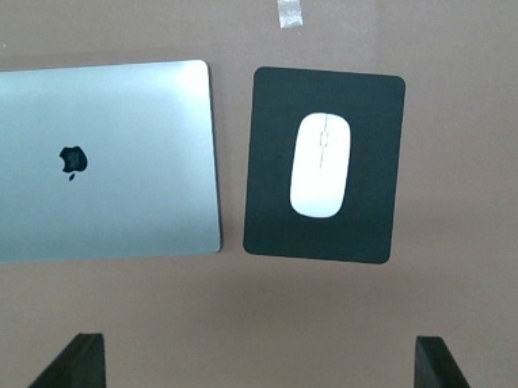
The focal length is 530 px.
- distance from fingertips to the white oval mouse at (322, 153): 0.411 metres
